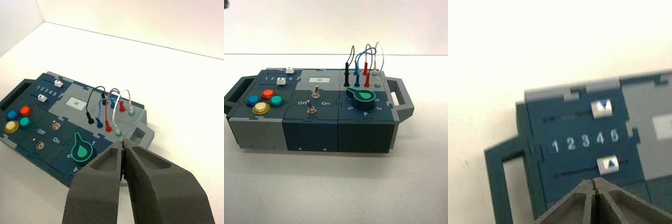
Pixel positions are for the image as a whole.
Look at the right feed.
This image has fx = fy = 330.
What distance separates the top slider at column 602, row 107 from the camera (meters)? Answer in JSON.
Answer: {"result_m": 0.320}
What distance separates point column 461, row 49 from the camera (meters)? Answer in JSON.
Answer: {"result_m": 0.430}
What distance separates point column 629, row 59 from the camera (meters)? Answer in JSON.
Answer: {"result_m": 0.455}
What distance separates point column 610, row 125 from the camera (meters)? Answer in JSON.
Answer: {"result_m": 0.329}
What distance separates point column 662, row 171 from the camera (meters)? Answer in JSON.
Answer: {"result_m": 0.321}
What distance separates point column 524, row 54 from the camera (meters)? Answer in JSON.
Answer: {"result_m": 0.438}
